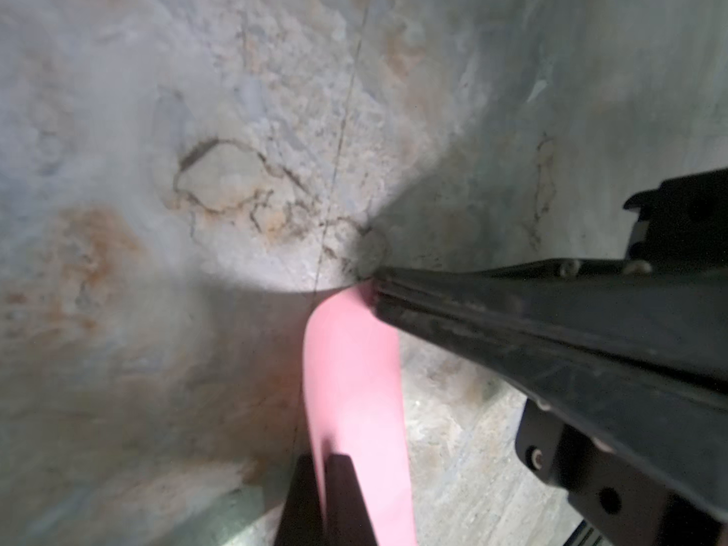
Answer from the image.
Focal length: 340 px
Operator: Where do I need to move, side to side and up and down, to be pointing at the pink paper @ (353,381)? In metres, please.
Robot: 0.01 m to the right, 0.02 m up.
